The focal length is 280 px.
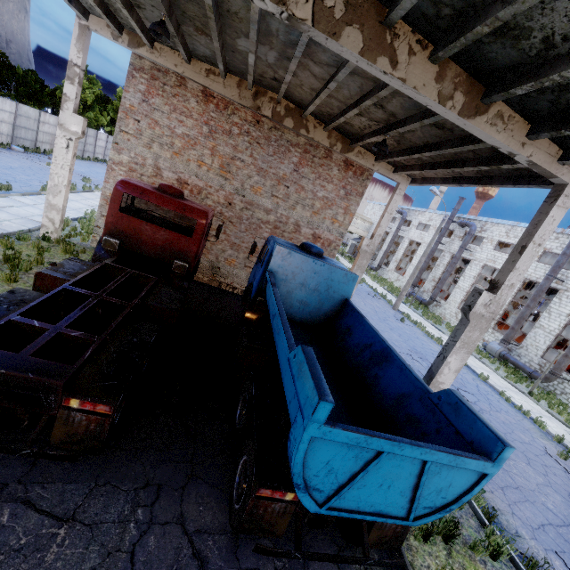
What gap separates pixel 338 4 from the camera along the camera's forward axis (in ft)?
14.8

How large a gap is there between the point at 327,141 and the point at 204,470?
11.7 m

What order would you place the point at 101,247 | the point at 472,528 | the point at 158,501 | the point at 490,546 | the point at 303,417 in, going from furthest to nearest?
the point at 101,247 > the point at 472,528 > the point at 490,546 > the point at 158,501 > the point at 303,417

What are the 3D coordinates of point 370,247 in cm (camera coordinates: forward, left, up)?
(1343, -405, 178)

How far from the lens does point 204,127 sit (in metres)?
11.5

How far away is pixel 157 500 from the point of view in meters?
4.50

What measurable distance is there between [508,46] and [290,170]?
351 inches

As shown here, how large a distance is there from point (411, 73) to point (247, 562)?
27.3 ft

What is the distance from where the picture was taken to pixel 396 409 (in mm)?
5344

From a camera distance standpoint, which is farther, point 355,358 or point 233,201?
point 233,201

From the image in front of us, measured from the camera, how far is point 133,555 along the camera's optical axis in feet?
12.5

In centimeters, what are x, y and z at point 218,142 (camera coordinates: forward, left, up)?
(1179, 274, 588)

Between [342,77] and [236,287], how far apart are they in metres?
9.52

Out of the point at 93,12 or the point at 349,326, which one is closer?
the point at 349,326

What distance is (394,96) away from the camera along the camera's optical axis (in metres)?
7.15

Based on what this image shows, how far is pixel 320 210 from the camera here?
13.3 meters

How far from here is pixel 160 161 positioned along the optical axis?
11.7 m

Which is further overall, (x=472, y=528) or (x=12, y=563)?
(x=472, y=528)

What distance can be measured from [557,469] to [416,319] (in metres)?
15.7

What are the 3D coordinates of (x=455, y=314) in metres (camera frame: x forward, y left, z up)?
(29.66, -17.75, -3.10)

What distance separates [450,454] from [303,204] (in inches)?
443

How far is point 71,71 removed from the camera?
9.79 m

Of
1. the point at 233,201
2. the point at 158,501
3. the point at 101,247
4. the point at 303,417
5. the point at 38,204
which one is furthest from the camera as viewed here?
the point at 38,204
